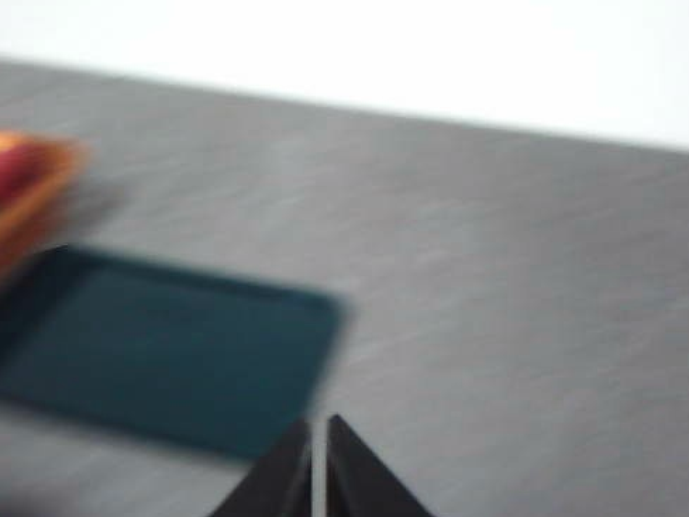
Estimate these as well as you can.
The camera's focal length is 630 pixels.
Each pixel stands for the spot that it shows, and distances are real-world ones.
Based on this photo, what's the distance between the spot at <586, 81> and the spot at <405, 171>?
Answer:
~227 millimeters
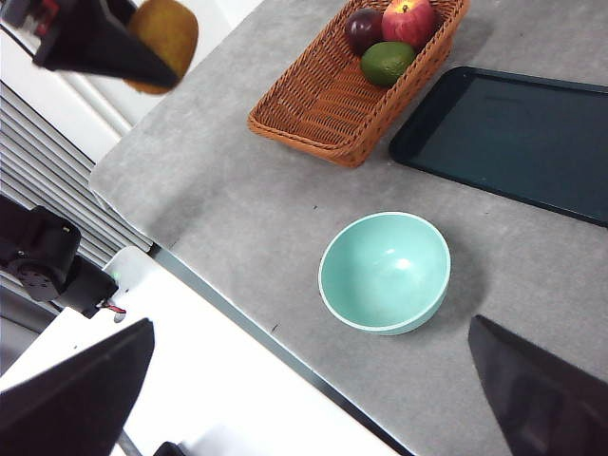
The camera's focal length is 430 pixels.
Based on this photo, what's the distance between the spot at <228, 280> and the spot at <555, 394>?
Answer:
~460 millimeters
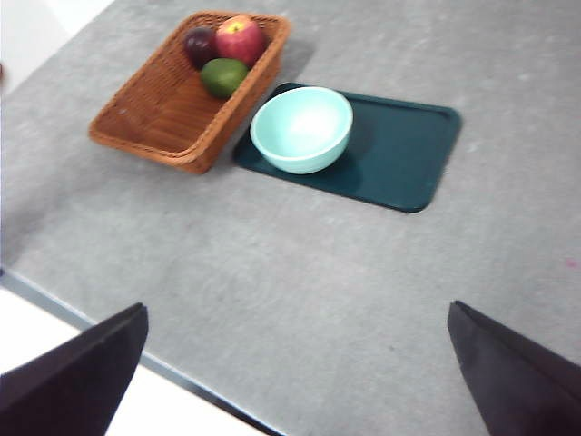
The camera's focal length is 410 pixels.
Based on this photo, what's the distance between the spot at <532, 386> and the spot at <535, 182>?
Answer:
~419 millimeters
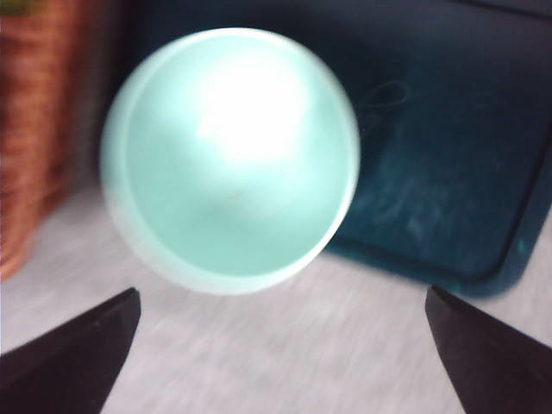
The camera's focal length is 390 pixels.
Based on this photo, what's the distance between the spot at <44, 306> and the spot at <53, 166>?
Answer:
~127 millimeters
